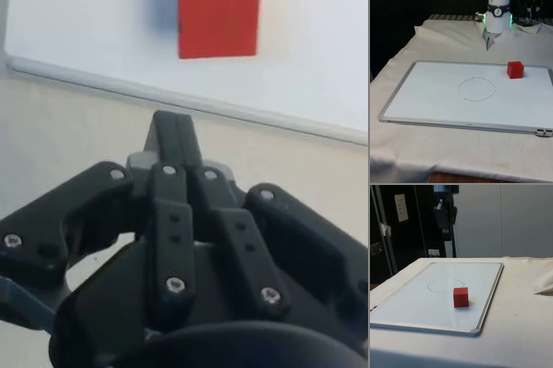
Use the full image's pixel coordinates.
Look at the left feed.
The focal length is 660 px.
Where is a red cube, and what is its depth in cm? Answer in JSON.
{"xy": [218, 7], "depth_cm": 40.1}
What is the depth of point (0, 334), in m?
0.681
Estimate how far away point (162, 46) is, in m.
0.479
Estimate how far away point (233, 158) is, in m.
0.534
